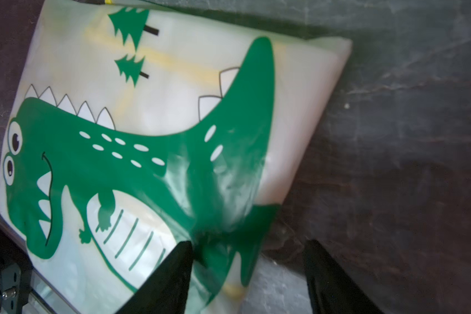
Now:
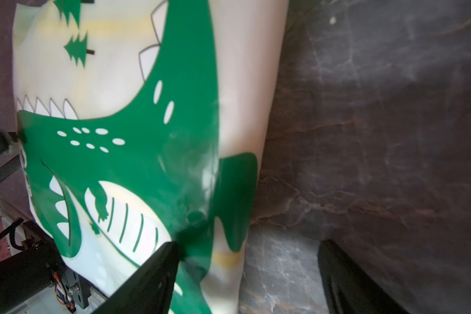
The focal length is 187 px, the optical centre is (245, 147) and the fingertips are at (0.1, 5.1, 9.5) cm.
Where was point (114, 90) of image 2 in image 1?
[164, 116]
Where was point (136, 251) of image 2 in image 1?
[133, 270]
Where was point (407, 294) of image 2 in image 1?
out of view
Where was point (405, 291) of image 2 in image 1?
out of view
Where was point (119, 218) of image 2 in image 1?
[122, 231]
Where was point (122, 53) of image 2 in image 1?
[181, 90]
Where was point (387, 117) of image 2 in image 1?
[375, 189]
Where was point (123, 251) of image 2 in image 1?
[114, 267]
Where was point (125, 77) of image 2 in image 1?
[179, 110]
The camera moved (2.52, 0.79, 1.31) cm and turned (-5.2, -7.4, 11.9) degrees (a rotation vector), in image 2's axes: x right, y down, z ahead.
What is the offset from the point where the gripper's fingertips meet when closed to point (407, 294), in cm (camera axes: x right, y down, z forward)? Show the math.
Match in image 1: out of view, so can't triangulate
Estimated depth: about 8.6 cm
Right of the camera: about 7.5 cm
Down from the camera: about 6.4 cm
Offset = (right, down, depth) - fingertips = (7.5, 6.4, 8.6) - (0.1, 5.1, 9.5) = (7.4, 1.3, -0.9) cm
Between the fingers? no
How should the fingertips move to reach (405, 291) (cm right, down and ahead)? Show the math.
Match in image 1: out of view, so can't triangulate
Estimated depth: about 8.6 cm
Right of the camera: about 7.4 cm
Down from the camera: about 6.2 cm
Offset = (right, down, depth) - fingertips = (7.4, 6.2, 8.6) - (0.1, 5.1, 9.5) = (7.3, 1.1, -0.9) cm
Between the fingers? no
